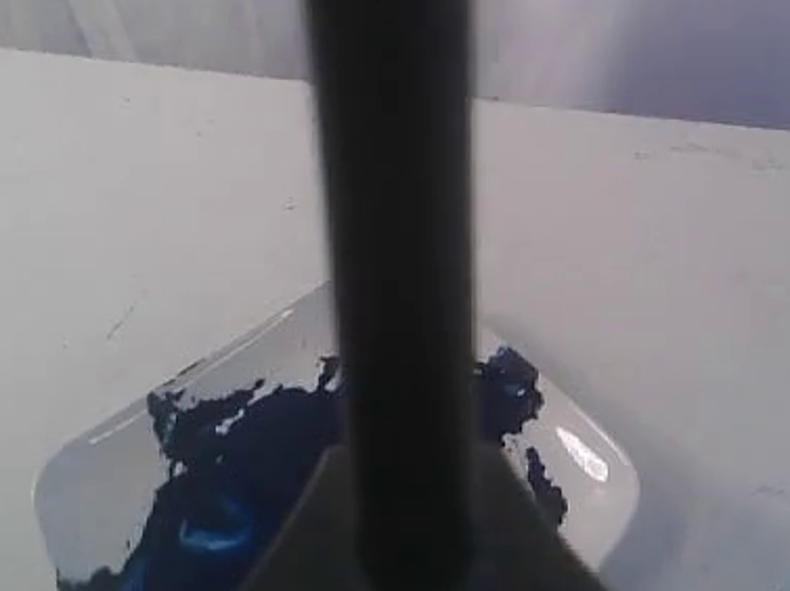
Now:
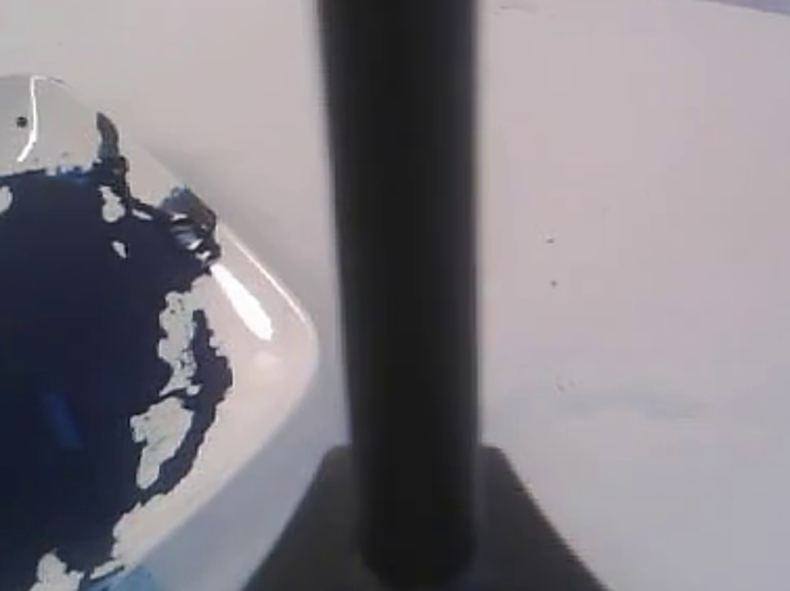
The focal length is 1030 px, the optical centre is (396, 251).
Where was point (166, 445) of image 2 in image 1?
hidden
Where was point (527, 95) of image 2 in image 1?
out of view
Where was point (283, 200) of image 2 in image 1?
[587, 352]
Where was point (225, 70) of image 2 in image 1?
[524, 243]
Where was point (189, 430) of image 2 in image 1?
hidden
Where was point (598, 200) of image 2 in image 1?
out of view
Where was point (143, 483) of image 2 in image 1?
out of view
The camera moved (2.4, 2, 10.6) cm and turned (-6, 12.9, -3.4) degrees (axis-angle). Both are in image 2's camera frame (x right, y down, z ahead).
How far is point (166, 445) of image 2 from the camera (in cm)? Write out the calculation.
Match in image 1: hidden, so can't triangulate
Depth ≈ 35.4 cm
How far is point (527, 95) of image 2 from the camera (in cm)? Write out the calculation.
Match in image 1: out of view, so can't triangulate
Depth ≈ 49.1 cm
